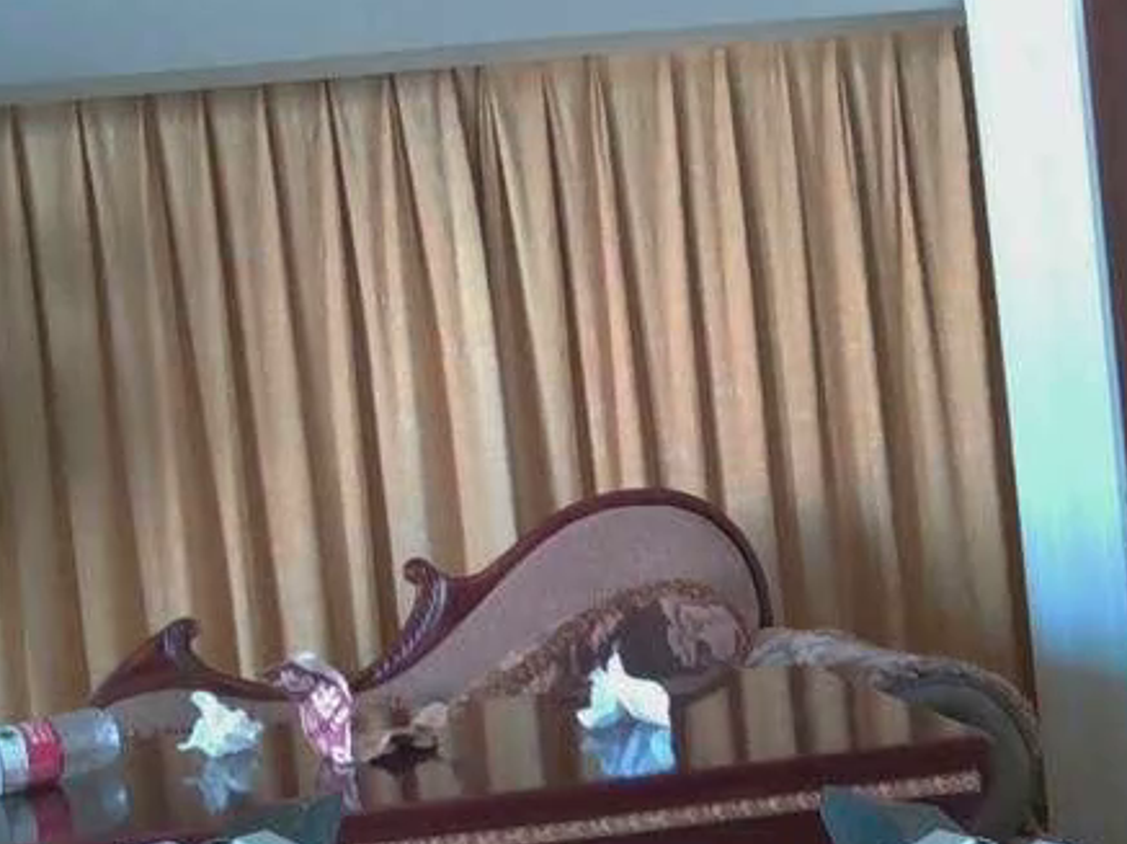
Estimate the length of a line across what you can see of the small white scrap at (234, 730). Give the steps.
True span ≈ 6.3 cm
Edge pixels: (196, 721), (258, 737)
Span in pixels = √((258 − 196)² + (737 − 721)²) = 64 px
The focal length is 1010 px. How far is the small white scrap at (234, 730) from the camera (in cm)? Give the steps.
Distance from the camera = focal length × true span ÷ span in pixels = 1010 × 6.3 ÷ 64 = 99.4 cm
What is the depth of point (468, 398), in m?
2.85
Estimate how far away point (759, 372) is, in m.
2.97
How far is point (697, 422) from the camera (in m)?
2.96
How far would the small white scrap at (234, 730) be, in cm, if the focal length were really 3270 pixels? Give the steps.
Distance from the camera = focal length × true span ÷ span in pixels = 3270 × 6.3 ÷ 64 = 321.9 cm
